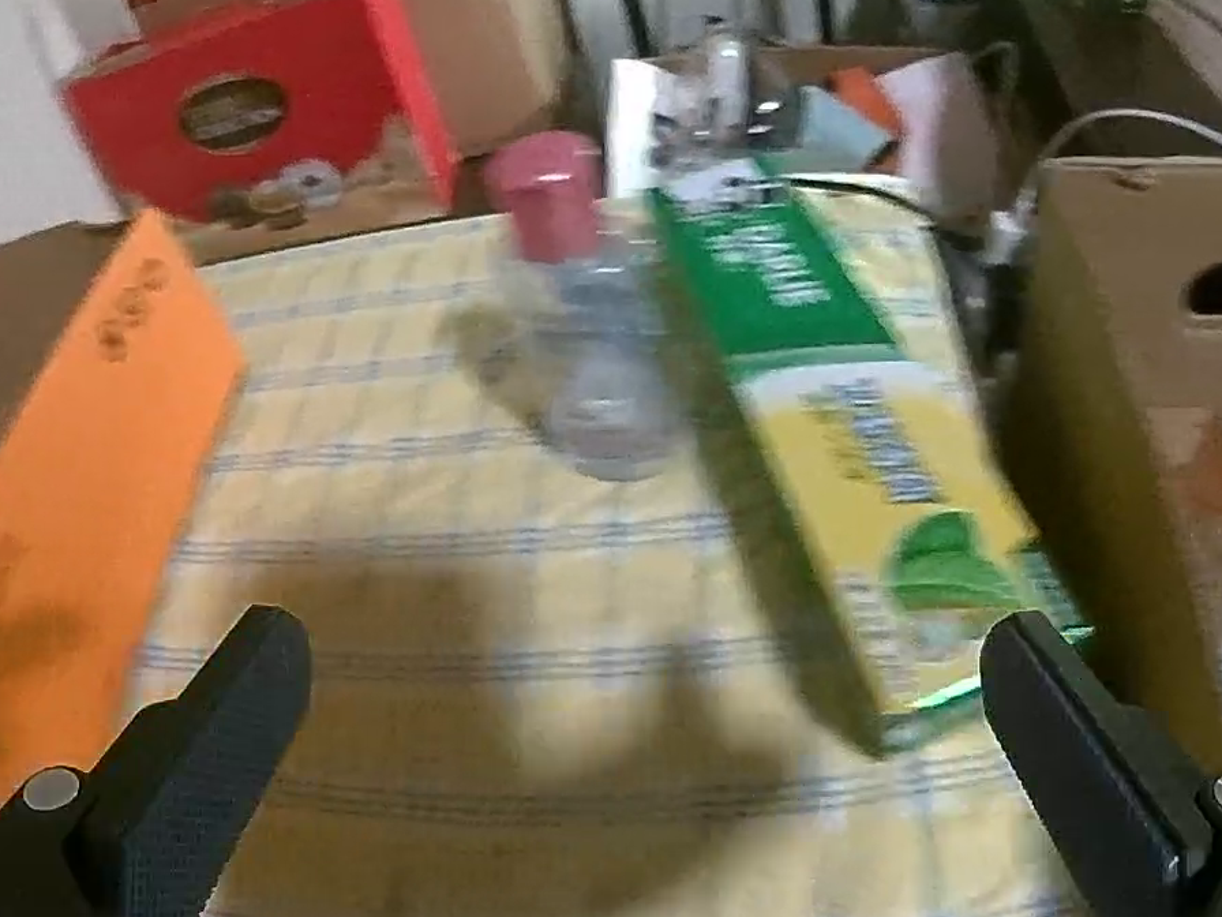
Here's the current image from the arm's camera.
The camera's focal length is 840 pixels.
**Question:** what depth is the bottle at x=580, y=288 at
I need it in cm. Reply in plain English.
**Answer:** The bottle at x=580, y=288 has a depth from the camera of 23.4 cm.

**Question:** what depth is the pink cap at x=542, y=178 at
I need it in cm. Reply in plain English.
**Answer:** The pink cap at x=542, y=178 has a depth from the camera of 21.2 cm.

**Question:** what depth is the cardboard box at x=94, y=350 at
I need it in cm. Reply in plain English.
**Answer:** The cardboard box at x=94, y=350 has a depth from the camera of 26.1 cm.

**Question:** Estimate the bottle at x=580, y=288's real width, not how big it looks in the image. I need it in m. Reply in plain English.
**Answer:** To grasp the bottle at x=580, y=288, the gripper must open about 0.040 m.

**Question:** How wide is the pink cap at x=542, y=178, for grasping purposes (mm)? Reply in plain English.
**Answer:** The pink cap at x=542, y=178 has a width of 28 mm.

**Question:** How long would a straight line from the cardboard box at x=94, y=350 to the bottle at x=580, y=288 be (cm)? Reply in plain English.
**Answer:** The cardboard box at x=94, y=350 and the bottle at x=580, y=288 are 18.6 cm apart.

